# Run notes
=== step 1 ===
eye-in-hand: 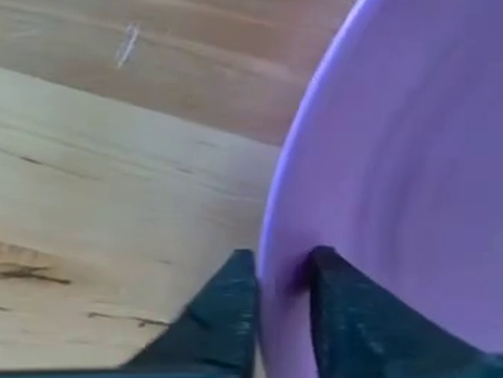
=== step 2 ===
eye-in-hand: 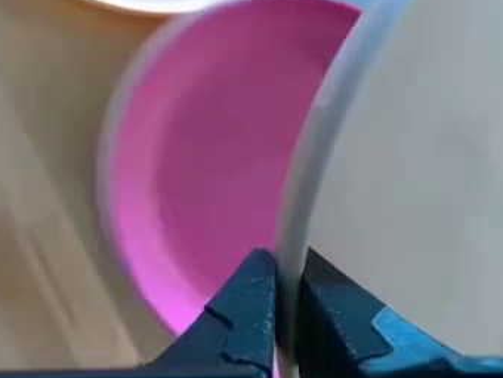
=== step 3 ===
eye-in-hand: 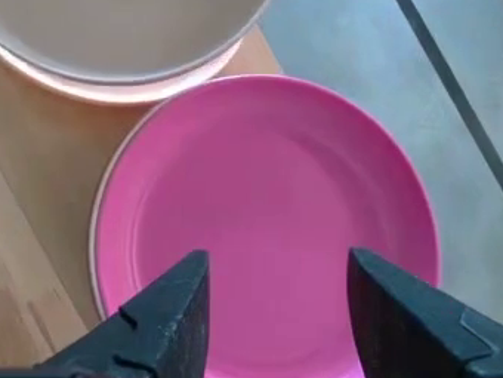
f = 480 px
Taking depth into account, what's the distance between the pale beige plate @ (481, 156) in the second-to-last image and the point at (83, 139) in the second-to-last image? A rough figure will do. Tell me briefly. Approximately 0.32 metres.
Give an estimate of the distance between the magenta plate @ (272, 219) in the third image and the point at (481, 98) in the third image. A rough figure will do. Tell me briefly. Close to 1.81 metres.
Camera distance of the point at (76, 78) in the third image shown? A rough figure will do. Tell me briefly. It's 0.28 metres away.
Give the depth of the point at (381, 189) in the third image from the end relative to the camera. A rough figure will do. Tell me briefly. I'd say 0.11 metres.
